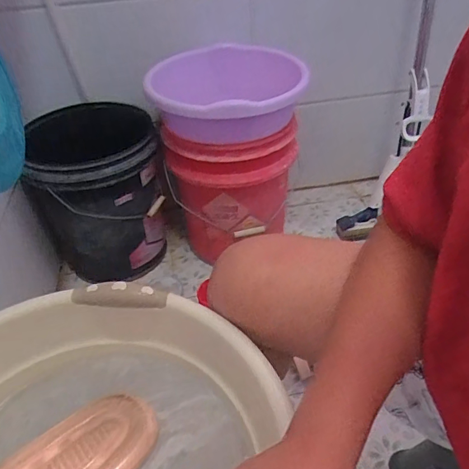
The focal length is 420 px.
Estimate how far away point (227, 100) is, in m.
0.87
